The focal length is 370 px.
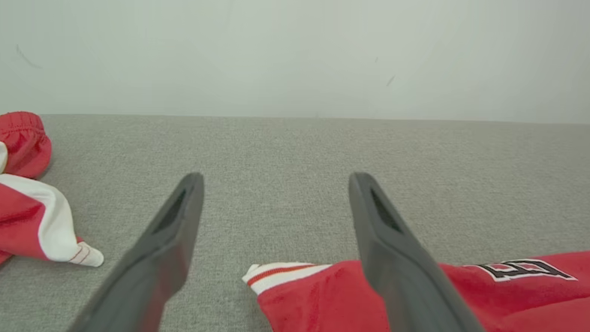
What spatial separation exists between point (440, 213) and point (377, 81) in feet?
1.156

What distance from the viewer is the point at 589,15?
601 mm

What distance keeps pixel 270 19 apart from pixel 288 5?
3.3cm

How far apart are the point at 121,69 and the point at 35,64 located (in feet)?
0.406

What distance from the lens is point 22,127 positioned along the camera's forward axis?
271mm

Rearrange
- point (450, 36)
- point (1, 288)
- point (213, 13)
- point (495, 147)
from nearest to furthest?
1. point (1, 288)
2. point (495, 147)
3. point (213, 13)
4. point (450, 36)

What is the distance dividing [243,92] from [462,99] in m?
0.375

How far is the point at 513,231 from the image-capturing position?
0.951 feet

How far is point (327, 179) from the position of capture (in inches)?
12.60

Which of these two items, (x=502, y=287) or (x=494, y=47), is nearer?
(x=502, y=287)

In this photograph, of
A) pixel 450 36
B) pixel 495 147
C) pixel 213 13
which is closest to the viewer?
pixel 495 147

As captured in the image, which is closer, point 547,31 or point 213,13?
point 213,13

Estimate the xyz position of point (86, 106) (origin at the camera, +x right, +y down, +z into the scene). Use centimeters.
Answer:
(-32.4, -9.2, 54.2)

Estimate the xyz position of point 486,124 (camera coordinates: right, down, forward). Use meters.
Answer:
(0.245, -0.054, 0.485)

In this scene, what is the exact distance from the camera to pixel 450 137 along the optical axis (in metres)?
0.427

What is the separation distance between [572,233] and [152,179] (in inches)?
13.19

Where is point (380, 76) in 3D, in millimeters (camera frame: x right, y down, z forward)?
(136, -144, 599)

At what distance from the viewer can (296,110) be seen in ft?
1.982

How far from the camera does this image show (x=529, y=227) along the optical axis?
297 millimetres

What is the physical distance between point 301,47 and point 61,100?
375mm

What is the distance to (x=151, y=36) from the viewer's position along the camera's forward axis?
1.666 ft

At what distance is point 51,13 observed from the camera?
471 millimetres

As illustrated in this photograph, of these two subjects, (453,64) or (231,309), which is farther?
(453,64)
